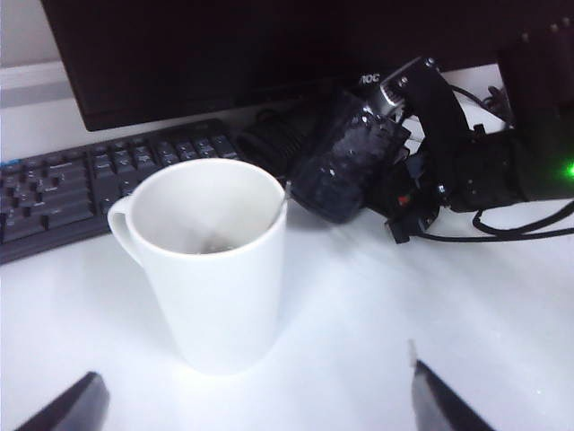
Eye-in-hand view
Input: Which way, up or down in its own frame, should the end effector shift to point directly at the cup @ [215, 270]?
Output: down
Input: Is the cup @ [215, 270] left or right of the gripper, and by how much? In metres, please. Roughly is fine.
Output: left 0.03 m
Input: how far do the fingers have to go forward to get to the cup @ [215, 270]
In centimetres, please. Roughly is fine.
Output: about 9 cm
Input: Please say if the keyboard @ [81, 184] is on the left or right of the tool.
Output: left
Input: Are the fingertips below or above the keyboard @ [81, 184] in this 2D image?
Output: below
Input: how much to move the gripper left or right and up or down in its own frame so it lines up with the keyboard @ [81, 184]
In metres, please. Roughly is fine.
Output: left 0.20 m, down 0.08 m
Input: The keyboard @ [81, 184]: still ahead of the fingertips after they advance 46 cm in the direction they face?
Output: no
